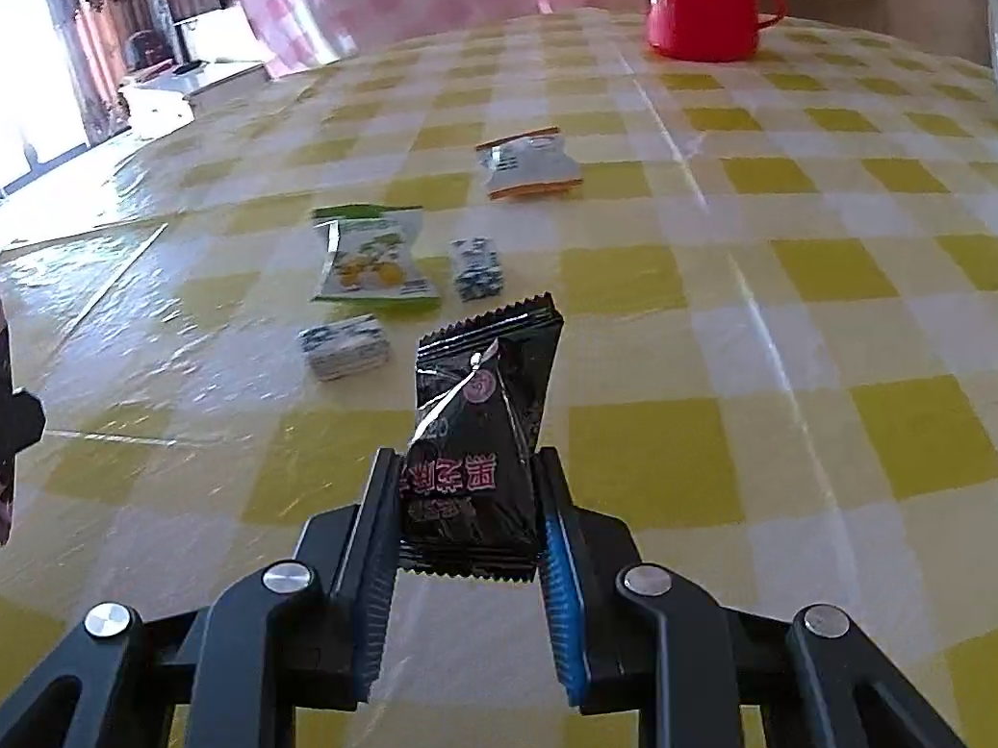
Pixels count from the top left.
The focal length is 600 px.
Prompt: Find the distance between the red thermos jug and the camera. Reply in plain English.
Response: 54.1 cm.

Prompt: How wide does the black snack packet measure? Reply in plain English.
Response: I'd say 2.4 cm.

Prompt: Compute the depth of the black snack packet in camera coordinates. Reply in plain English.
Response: Close to 10.7 cm.

